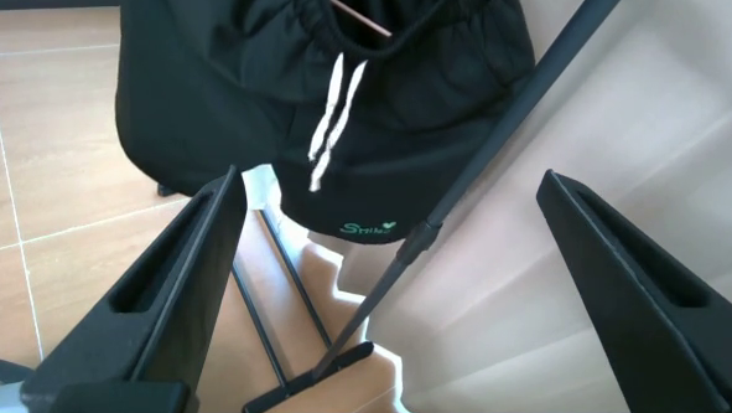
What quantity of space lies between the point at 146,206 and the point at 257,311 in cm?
49.1

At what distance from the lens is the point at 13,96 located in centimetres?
132.1

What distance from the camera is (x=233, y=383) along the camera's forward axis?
1.077 metres

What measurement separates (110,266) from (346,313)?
0.706 meters

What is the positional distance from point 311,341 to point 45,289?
0.736 meters

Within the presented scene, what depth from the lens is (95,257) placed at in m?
1.128

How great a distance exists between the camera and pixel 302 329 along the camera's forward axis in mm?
1214

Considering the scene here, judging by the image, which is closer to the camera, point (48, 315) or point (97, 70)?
point (48, 315)

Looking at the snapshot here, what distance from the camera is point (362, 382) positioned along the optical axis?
3.878ft

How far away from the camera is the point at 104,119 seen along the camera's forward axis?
137.6cm

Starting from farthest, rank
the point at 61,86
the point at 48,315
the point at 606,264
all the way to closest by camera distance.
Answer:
the point at 61,86, the point at 48,315, the point at 606,264

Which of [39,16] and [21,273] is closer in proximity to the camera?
[21,273]

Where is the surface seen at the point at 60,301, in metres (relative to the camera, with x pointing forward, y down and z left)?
(1.042, 0.254, 0.815)

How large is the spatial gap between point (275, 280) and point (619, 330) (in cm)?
122.8

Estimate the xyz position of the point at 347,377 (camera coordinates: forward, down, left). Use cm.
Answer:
(117.7, 50.5, 5.4)

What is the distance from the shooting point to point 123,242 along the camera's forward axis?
1173mm

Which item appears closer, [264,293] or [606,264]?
[606,264]

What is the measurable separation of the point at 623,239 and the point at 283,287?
48.45 inches

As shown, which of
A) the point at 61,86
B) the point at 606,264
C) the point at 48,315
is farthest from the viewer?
the point at 61,86

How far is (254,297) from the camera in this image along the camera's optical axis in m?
1.222

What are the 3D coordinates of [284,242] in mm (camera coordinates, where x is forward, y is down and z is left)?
(1342, 120, 274)

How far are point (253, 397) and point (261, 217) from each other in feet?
1.845

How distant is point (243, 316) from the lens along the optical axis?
3.875 feet
